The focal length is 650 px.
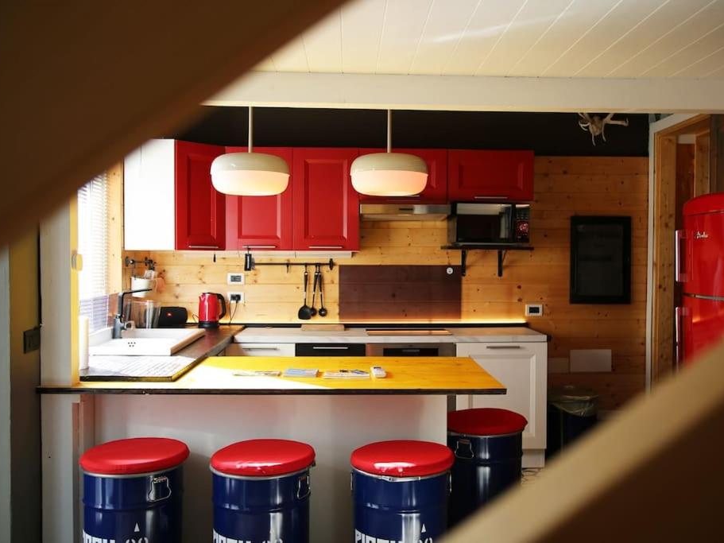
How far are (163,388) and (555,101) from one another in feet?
7.51

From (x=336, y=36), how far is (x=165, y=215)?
2.30 m

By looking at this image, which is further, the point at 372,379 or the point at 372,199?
the point at 372,199

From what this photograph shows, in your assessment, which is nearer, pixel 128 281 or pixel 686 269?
pixel 686 269

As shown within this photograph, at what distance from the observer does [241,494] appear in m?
2.28

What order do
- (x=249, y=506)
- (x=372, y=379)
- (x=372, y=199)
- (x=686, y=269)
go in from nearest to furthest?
(x=249, y=506)
(x=372, y=379)
(x=686, y=269)
(x=372, y=199)

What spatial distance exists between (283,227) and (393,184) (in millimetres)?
1958

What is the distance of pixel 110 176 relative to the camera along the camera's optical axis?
4.50 meters

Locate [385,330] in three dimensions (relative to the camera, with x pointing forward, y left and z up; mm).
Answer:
(4721, -174, -429)

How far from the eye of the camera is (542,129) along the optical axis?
196 inches

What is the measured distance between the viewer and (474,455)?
2.70 meters

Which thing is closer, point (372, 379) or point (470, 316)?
point (372, 379)

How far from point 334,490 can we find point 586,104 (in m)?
2.23

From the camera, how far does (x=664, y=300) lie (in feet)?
16.3

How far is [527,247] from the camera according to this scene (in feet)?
15.3

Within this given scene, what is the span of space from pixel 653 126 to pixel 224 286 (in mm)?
3530

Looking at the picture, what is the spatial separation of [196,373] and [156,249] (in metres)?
1.88

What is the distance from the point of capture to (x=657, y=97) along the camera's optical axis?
128 inches

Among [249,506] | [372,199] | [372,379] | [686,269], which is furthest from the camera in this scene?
[372,199]

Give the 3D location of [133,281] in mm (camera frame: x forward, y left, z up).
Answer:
(4546, 1595, -72)

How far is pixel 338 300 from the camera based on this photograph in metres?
5.01

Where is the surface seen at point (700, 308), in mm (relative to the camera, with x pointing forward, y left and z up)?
(3694, -1944, -210)

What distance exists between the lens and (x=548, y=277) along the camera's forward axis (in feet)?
16.5
